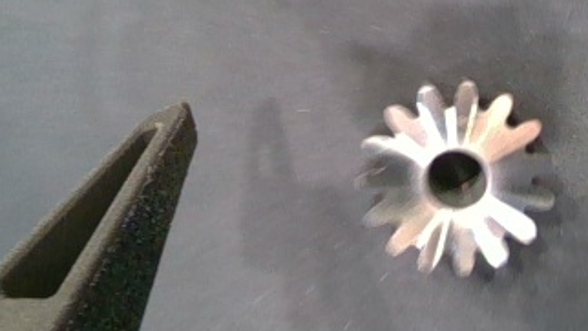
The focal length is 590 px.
Question: From the camera, how far is the big gear @ [453, 176]? Use m. Format: JSON
Answer: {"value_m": 0.160}

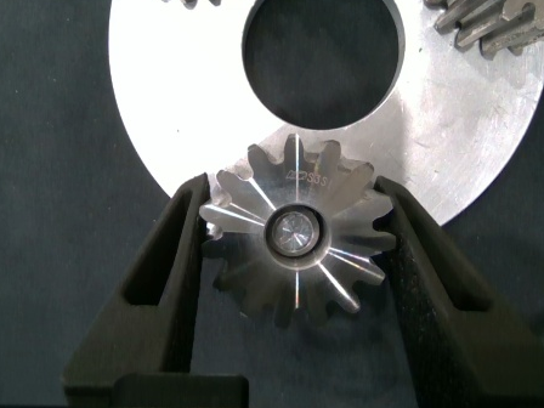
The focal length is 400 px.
Question: From the camera, how far is the larger gear @ [296, 237]? Use m. Format: JSON
Answer: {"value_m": 0.100}

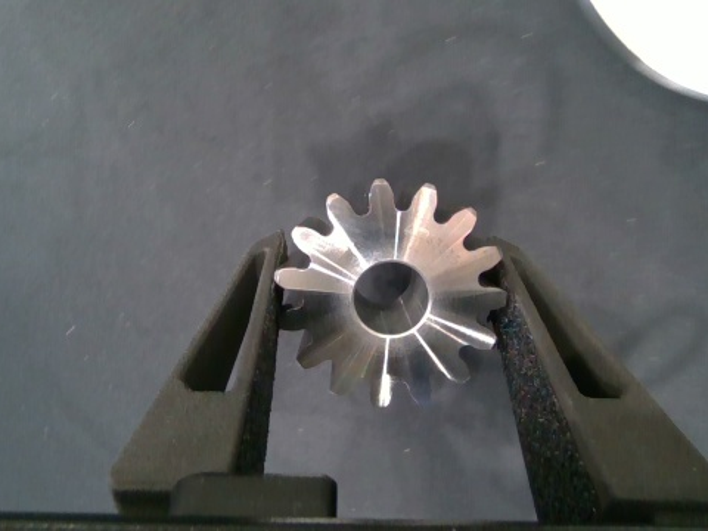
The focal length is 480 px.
Question: From the camera, how far is the point at [28, 376]? Use m. Format: JSON
Answer: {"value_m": 0.185}

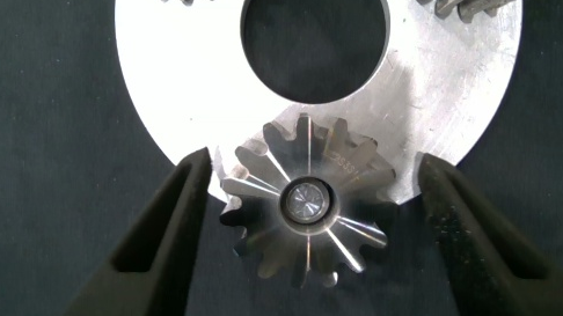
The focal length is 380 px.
Question: From the camera, how far is the larger gear @ [305, 203]? Use m. Format: JSON
Answer: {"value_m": 0.112}

